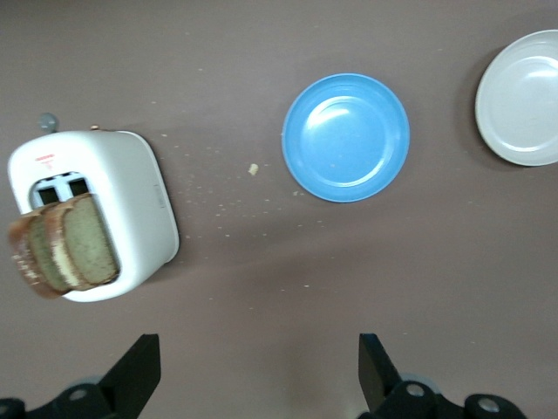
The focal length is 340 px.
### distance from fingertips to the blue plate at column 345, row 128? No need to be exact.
44 cm from the fingertips.

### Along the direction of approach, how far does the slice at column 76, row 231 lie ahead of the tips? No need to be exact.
22 cm ahead.

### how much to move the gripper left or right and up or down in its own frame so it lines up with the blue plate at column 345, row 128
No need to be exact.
Go 11 cm right and 16 cm up.

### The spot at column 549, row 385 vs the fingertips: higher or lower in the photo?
The spot at column 549, row 385 is lower in the photo.

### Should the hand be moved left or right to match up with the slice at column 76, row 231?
left

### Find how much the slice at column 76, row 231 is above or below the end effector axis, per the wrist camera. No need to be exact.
Offset is 2 cm up.

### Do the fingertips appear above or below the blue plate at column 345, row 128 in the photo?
The fingertips appear below the blue plate at column 345, row 128 in the photo.

